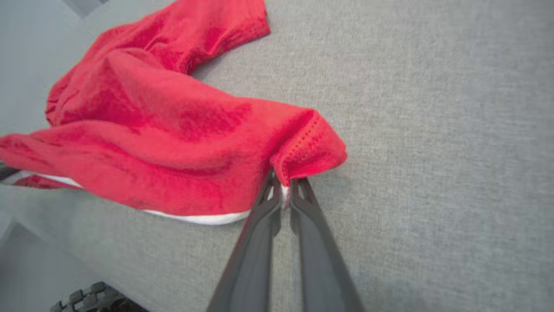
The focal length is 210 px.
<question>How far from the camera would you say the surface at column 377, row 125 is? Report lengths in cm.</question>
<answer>13.4 cm</answer>
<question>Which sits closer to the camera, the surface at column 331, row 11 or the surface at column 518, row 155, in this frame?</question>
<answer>the surface at column 518, row 155</answer>
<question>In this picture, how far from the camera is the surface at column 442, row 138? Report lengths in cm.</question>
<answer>12.1 cm</answer>
